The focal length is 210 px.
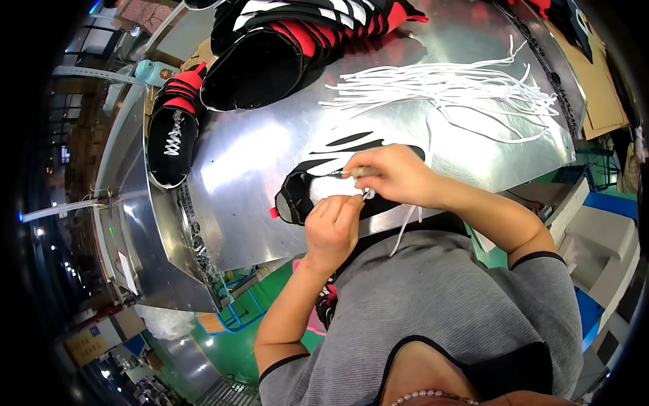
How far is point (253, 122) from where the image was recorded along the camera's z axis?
0.39 m

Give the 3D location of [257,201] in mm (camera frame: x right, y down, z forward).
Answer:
(-173, -20, 419)

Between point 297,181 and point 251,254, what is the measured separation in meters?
0.21

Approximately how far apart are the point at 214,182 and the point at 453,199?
1.633ft

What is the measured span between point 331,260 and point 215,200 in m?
0.35

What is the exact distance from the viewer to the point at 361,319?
20.3 centimetres

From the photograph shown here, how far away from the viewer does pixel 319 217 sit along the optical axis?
11.07 inches

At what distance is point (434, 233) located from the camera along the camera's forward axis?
1.334ft

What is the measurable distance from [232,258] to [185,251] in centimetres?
16.5

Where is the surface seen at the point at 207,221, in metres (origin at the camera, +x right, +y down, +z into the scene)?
(-0.344, 0.026, 0.464)

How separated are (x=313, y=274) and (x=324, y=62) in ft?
1.29

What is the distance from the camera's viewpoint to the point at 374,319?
0.647 ft

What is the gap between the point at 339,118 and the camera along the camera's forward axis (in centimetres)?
34.5

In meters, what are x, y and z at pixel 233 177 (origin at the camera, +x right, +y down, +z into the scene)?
(-0.237, -0.077, 0.421)

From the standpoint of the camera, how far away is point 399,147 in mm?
231

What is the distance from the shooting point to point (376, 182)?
0.846 feet

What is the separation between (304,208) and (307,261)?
90 millimetres

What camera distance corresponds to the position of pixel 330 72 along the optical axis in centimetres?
34.1
